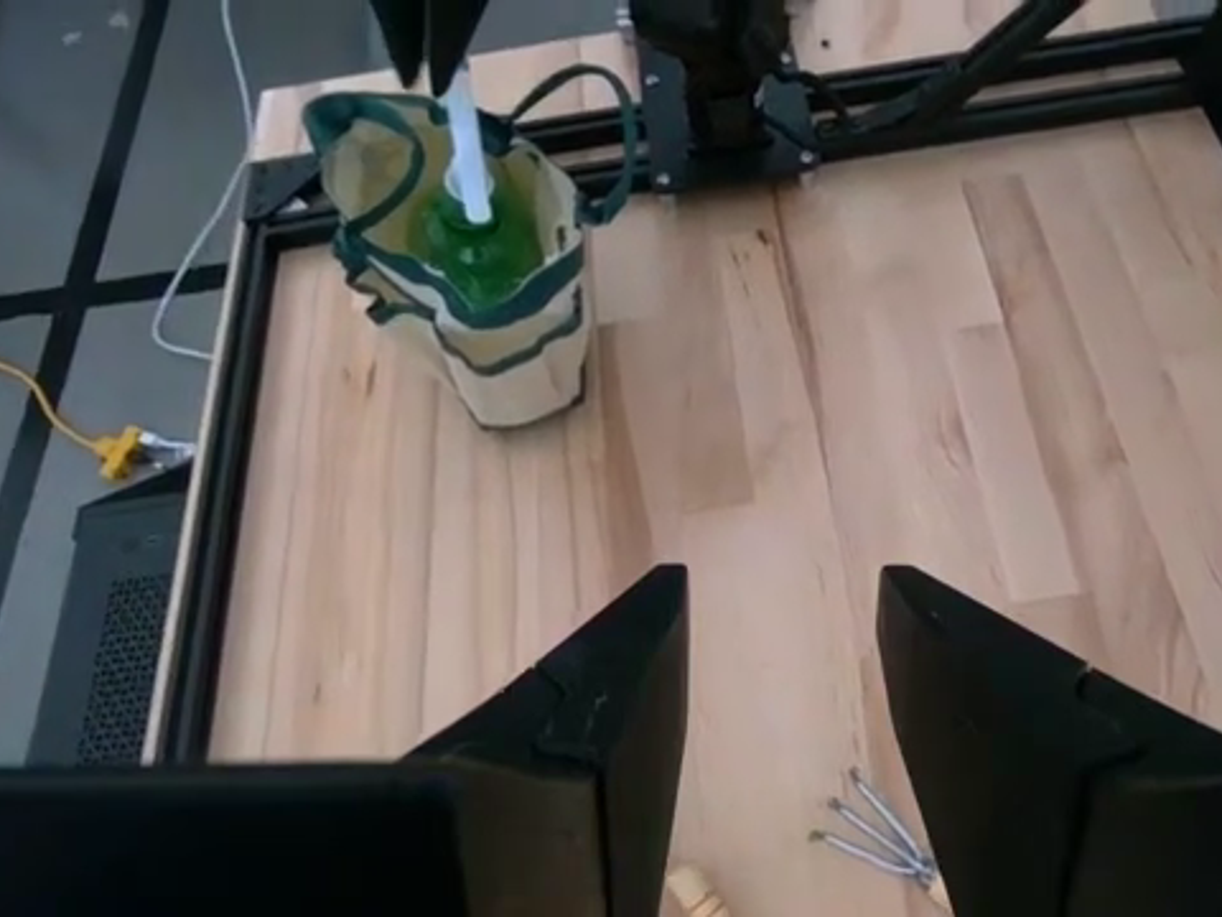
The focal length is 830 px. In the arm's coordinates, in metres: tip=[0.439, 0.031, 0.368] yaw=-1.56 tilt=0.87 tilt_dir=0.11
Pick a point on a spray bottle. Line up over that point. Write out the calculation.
Spray bottle: pixel (467, 243)
Spot straight below the gripper: (820, 850)
Gap right in the image ≈ -0.181 m
Gap up in the image ≈ 0.305 m
Image right, in the arm's axes = (cos(yaw), sin(yaw)) = (cos(-1.56), sin(-1.56)) = (0.011, -1.000)
Image up, in the arm's axes = (-sin(yaw), cos(yaw)) = (1.000, 0.011)
Move = gap right · image right + gap up · image up = -0.181 · (0.011, -1.000) + 0.305 · (1.000, 0.011) = (0.303, 0.184) m
Goal = tip + move = (0.439, 0.031) + (0.303, 0.184) = (0.742, 0.215) m
Distance to move = √(0.303² + 0.184²) = 0.354 m
Lined up to begin with (within 0.02 m)? 0.354 ≥ 0.02, so no
